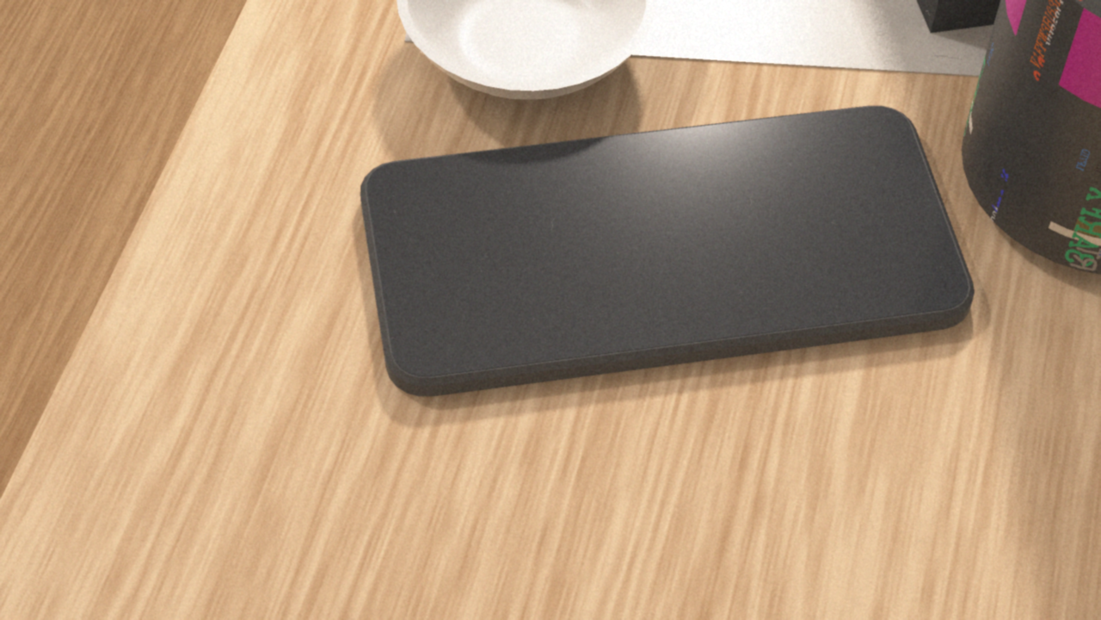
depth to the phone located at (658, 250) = 55.0cm
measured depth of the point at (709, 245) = 55.1cm
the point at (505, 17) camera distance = 60.6cm
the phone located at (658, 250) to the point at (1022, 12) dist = 11.4cm
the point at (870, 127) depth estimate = 57.8cm
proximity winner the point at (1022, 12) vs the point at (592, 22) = the point at (1022, 12)
